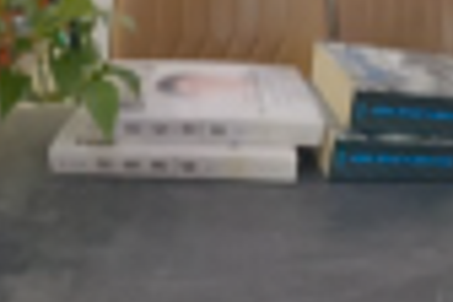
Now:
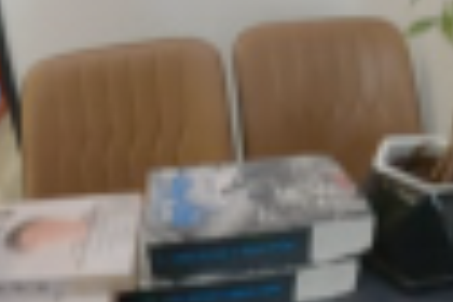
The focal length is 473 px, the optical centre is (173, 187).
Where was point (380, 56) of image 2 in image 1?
out of view
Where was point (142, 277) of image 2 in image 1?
[337, 128]
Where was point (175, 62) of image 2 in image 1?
out of view
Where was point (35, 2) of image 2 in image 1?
out of view
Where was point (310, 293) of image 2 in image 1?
out of view
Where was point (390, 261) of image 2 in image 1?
out of view
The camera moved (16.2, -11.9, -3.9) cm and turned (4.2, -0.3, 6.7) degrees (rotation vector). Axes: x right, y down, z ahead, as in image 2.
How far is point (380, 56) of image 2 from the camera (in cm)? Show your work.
Same point in image 1: out of view, so can't triangulate
Estimated depth ~ 95.1 cm
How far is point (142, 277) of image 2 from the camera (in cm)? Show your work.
Same point in image 1: (337, 128)
Lens distortion: too large to triangulate
Estimated depth ~ 42.2 cm
